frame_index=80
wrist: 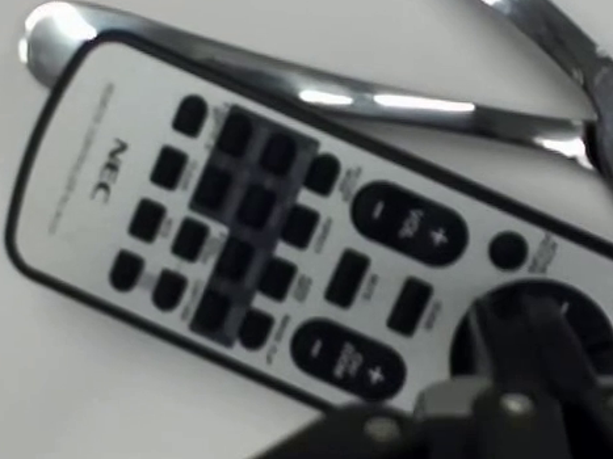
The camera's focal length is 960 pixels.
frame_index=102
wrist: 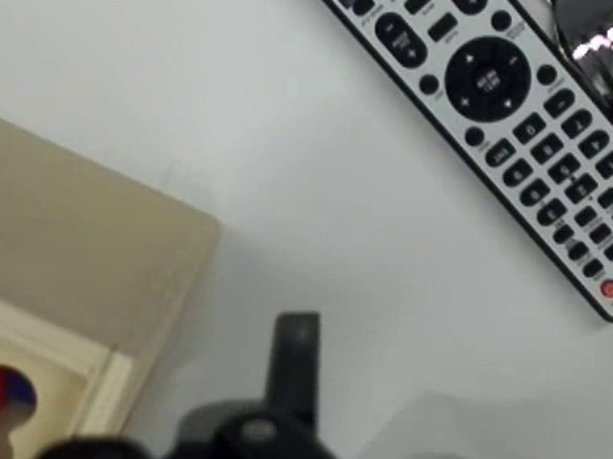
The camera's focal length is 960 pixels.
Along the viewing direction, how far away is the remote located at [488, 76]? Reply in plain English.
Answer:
Approximately 34.5 centimetres.
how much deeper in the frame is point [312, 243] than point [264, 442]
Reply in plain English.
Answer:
Roughly 26.7 centimetres farther from the camera.
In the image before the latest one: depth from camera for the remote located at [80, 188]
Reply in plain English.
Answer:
The remote located at [80, 188] sits about 19.0 centimetres away.
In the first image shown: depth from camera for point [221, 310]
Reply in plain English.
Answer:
It's 18.7 centimetres away.
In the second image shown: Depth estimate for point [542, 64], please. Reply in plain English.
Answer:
Somewhere near 34.4 centimetres.
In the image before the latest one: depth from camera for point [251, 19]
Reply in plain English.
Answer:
The camera is 19.9 centimetres from point [251, 19].
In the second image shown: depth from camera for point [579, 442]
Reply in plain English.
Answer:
40.2 centimetres.
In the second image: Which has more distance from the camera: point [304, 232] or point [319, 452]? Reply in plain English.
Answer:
Point [304, 232] is the more distant one.
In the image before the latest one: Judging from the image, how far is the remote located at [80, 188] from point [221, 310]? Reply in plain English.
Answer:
roughly 3.7 centimetres
